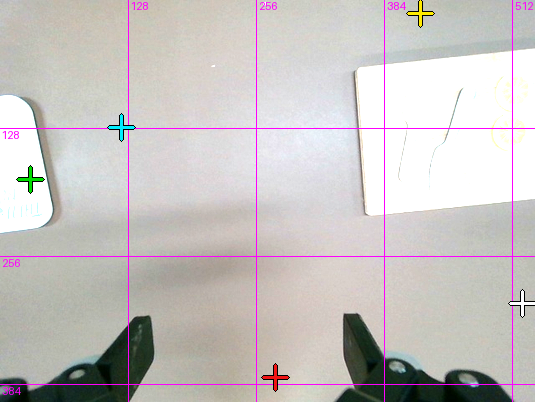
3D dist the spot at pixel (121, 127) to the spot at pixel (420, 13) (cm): 52.2
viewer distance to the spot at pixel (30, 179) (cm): 54.6
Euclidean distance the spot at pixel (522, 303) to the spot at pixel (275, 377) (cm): 45.7
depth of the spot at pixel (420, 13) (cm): 51.3
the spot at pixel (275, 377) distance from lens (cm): 58.6
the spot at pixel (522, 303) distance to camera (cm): 56.5
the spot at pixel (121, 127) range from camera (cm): 53.8
